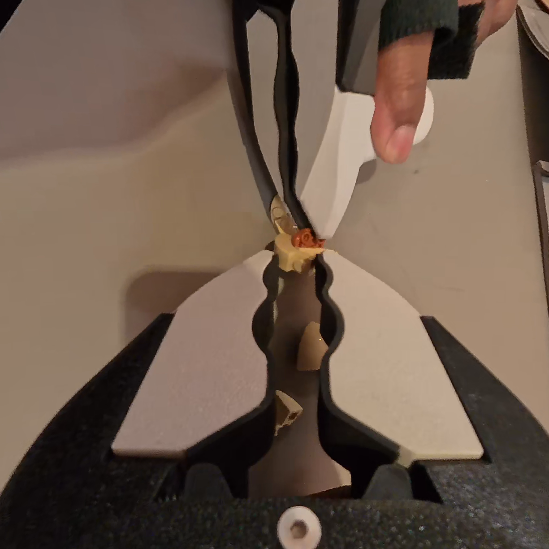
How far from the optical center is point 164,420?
2.72 inches

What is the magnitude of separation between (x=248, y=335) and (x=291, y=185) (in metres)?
0.08

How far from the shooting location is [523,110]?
229mm

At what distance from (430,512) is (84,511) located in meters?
0.05

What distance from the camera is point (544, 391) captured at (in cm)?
17.4

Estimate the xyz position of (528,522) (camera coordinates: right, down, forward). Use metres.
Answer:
(0.039, 0.037, 0.051)

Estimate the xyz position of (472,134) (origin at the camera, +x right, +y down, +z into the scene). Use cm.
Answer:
(12.3, -8.7, 21.6)

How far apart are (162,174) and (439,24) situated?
129 mm

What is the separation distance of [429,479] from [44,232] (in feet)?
0.56

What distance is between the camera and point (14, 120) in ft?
0.58

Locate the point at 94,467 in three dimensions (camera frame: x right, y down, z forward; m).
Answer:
(-0.030, 0.032, 0.062)

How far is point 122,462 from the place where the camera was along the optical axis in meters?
0.06

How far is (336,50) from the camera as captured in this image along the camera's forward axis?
11.0cm

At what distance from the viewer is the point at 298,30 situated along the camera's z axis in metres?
0.12

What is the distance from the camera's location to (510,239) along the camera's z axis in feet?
0.65

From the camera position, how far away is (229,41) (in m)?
0.21
